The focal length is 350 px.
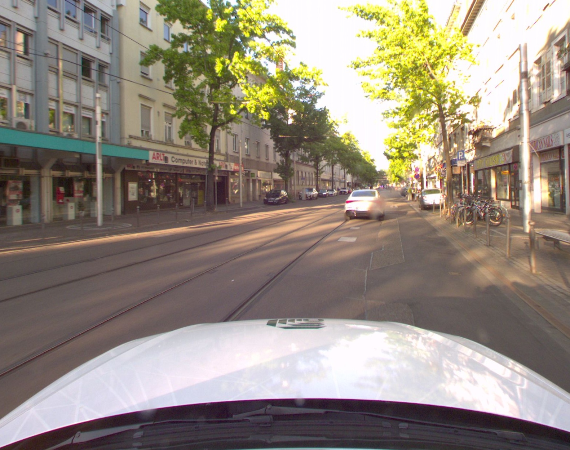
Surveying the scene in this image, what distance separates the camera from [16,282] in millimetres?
6185

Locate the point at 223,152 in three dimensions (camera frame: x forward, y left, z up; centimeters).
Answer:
(3428, 612, 717)

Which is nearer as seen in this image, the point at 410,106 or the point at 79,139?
the point at 79,139

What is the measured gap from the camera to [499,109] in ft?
74.4

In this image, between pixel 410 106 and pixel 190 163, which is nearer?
pixel 410 106

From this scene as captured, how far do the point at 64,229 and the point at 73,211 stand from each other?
507 centimetres

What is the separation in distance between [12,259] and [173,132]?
19740 millimetres

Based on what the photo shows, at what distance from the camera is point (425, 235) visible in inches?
446

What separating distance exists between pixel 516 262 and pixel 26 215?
66.7 ft

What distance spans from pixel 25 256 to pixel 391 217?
1531 cm

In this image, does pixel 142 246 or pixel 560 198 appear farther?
pixel 560 198

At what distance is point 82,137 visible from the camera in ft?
60.9

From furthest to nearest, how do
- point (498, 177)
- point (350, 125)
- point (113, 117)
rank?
point (350, 125)
point (498, 177)
point (113, 117)

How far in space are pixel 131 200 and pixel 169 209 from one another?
4.13m

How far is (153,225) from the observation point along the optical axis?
667 inches

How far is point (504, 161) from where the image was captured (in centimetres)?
2097

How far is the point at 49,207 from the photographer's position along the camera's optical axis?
56.7 ft

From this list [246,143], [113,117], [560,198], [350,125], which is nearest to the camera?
[560,198]

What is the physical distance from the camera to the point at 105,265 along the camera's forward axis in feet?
24.8

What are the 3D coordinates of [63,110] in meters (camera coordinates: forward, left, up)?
(18.17, 11.75, 6.05)

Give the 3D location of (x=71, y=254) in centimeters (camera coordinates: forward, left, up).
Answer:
(905, 539, -69)

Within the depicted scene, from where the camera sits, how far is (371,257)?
26.0 ft

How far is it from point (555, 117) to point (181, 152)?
23914mm
